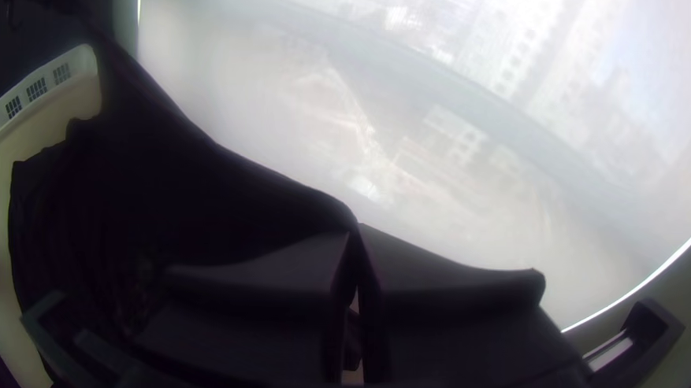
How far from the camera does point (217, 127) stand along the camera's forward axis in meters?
0.763

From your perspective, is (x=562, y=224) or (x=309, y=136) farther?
(x=309, y=136)

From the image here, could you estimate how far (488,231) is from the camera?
0.526m

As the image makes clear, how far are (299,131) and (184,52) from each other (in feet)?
1.646

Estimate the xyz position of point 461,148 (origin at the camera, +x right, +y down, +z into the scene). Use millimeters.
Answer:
(216, -82, 469)

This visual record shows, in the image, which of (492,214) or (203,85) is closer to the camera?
(492,214)

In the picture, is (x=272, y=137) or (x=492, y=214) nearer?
(x=492, y=214)

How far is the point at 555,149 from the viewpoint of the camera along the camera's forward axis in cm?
36.6

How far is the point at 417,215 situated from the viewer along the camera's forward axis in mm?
595

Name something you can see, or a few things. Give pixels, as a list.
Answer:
- cloth (174, 183)

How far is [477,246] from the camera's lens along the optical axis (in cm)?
56.1

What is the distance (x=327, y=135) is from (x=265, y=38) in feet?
0.885

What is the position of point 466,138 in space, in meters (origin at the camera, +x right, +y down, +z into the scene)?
(0.222, -0.098, 0.454)

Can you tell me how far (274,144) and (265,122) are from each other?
0.062 metres

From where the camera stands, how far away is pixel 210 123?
77.1 centimetres

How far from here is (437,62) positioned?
402 mm

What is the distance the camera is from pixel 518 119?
381 mm

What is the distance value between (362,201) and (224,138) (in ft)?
1.551
